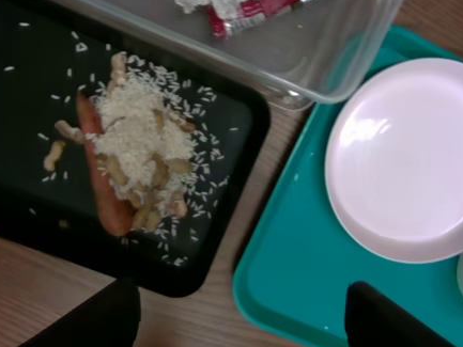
[request] how much the gripper must go left-right, up-down and front-back for touching the red wrapper, in centimeters? Use signs: + is right and down and forward.
[reply] 0.6, -6.5, 23.3
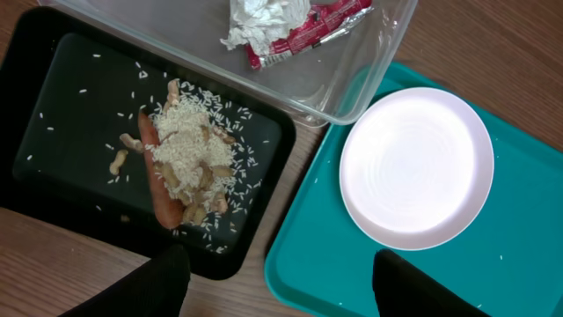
[request] how much the gripper must go left-right, up-down and front-back for touching the red wrapper, in centimeters? Positive means right and down and forward.
[reply] 4.6, -7.7, 25.4
